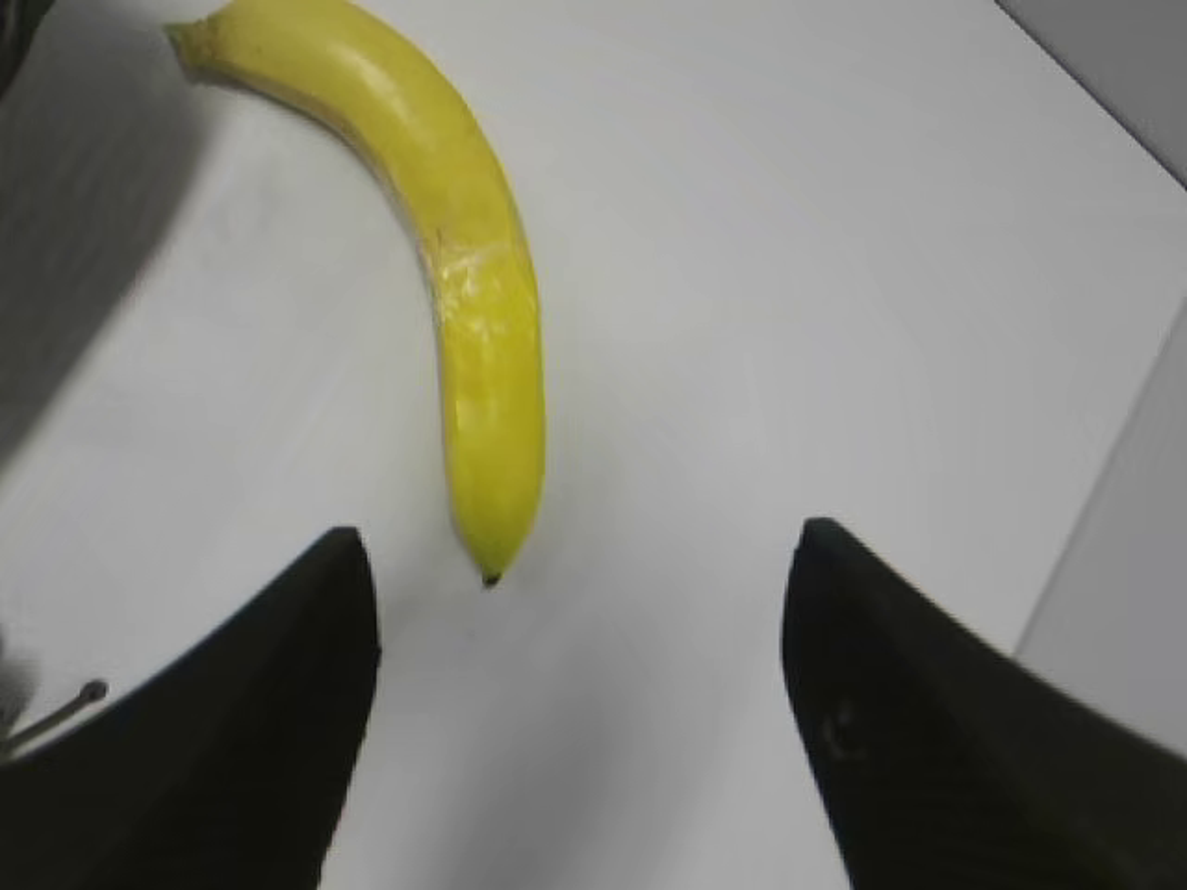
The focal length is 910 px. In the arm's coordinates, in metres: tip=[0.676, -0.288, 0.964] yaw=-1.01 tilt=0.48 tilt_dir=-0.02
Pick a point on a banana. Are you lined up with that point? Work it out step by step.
Banana: at (453, 267)
Where the gripper would land: (421, 471)
Gap right in the picture ≈ 0.007 m
Gap up in the picture ≈ 0.064 m
Picture right, in the arm's axes = (cos(yaw), sin(yaw)) = (cos(-1.01), sin(-1.01)) = (0.532, -0.847)
Picture up, in the arm's axes = (-sin(yaw), cos(yaw)) = (0.847, 0.532)
Move = gap right × picture right + gap up × picture up = 0.007 × (0.532, -0.847) + 0.064 × (0.847, 0.532) = (0.058, 0.028) m
Goal = tip + move = (0.676, -0.288) + (0.058, 0.028) = (0.734, -0.260) m
Length of the move = √(0.058² + 0.028²) = 0.064 m
Lined up (within 0.02 m)? 0.064 ≥ 0.02, so no
